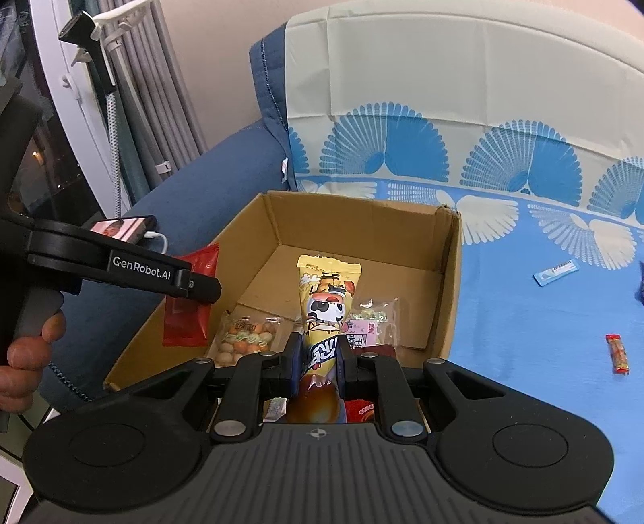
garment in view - N.
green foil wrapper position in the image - Not found.
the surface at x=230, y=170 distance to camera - 0.508 m.
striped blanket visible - N.
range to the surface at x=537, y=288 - 0.363 m.
